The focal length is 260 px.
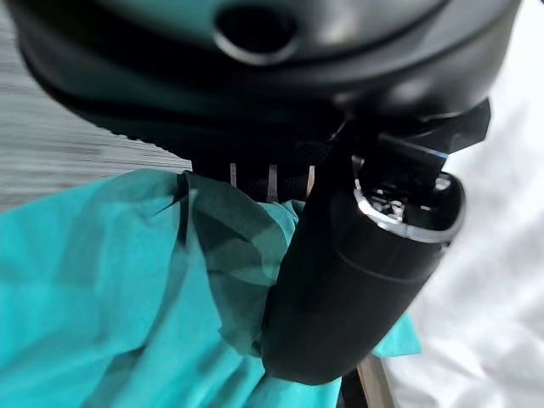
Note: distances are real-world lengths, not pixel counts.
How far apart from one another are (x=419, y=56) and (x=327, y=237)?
38 mm

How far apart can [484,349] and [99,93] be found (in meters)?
0.315

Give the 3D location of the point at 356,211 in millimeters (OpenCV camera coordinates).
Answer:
(14, -1, 51)

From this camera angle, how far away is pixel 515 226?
0.212 meters

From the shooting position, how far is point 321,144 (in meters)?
0.068

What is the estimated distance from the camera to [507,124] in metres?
0.217

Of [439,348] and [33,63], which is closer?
[33,63]

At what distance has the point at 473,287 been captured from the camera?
0.231 meters

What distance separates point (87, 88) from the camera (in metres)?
0.053

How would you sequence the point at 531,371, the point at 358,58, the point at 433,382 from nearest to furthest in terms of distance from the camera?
the point at 358,58
the point at 531,371
the point at 433,382

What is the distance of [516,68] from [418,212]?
0.860 feet

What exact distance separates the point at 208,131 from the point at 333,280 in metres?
0.048

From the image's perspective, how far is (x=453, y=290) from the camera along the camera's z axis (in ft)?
0.789

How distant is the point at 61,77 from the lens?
0.052m

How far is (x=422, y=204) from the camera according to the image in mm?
62

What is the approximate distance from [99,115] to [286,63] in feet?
0.152

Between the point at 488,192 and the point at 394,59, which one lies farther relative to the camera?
the point at 488,192

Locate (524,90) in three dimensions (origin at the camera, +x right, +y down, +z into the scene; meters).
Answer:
(0.201, -0.103, 0.211)

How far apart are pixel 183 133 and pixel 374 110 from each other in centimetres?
4.7

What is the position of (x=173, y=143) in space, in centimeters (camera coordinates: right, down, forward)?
(-3.2, -2.0, 7.4)

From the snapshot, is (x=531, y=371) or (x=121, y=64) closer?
(x=121, y=64)

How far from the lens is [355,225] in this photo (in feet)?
0.169

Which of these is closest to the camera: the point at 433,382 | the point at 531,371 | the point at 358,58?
the point at 358,58
